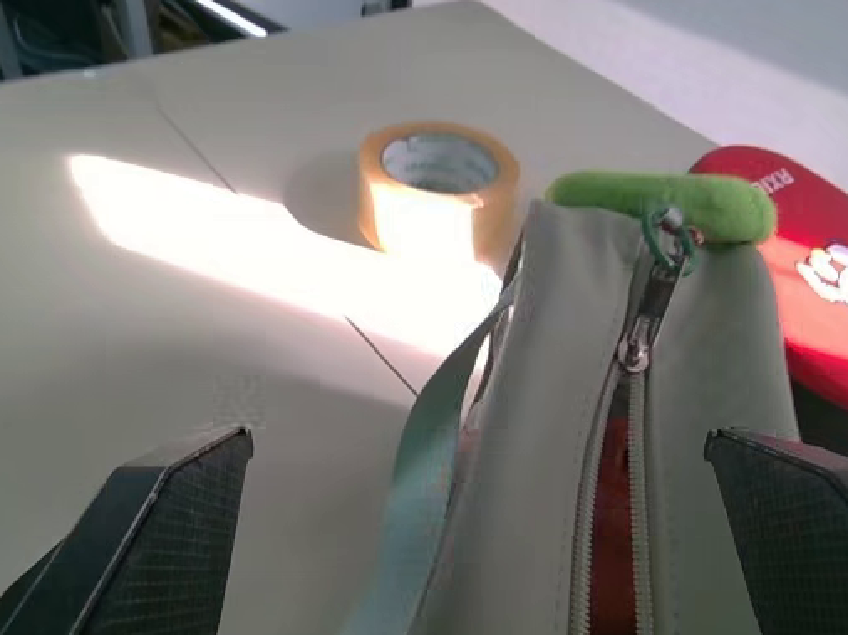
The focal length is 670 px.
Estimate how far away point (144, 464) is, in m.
0.08
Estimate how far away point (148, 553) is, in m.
0.07
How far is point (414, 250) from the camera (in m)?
0.42
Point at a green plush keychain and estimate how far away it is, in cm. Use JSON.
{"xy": [731, 210], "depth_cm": 20.0}
